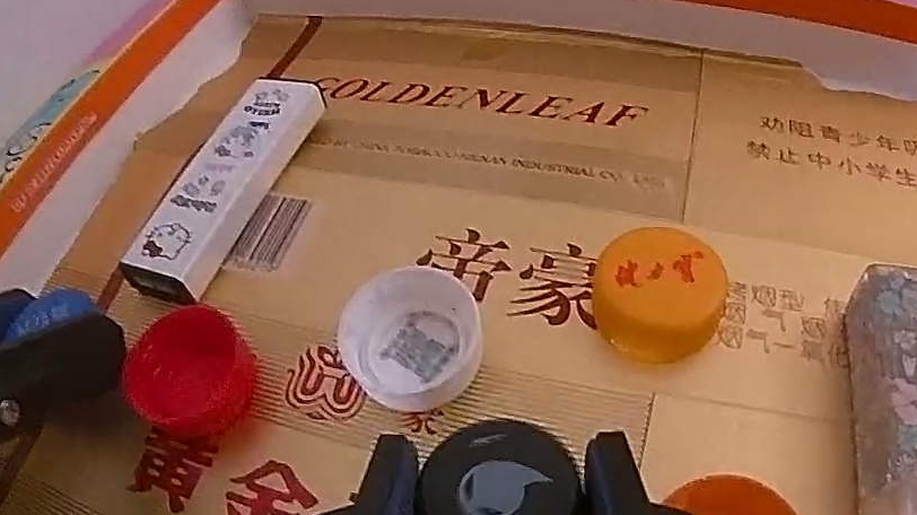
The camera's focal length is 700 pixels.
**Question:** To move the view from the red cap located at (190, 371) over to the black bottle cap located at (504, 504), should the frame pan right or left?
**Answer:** right

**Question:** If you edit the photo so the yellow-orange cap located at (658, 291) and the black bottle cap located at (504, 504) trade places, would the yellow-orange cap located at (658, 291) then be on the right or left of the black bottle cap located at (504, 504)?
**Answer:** left

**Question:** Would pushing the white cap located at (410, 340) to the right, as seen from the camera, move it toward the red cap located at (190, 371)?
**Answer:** no

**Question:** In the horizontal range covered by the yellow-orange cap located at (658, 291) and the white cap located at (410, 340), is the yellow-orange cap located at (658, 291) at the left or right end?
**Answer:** right

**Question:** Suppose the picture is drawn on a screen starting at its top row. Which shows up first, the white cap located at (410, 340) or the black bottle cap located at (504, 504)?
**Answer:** the white cap

